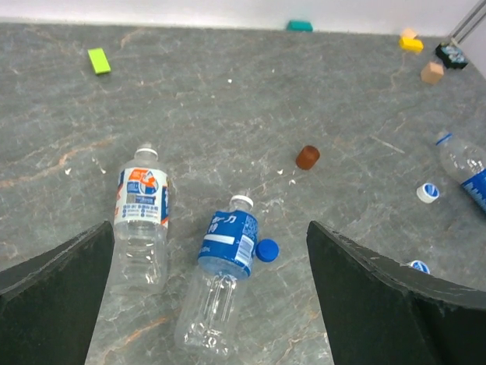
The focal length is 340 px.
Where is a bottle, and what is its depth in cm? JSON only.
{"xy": [139, 269], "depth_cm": 35.8}
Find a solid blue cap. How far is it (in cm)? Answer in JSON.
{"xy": [267, 251], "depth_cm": 44.9}
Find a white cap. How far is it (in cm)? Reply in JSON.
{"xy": [427, 191], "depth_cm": 55.1}
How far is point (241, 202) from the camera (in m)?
0.444
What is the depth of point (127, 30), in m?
0.629
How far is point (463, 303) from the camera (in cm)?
6.4
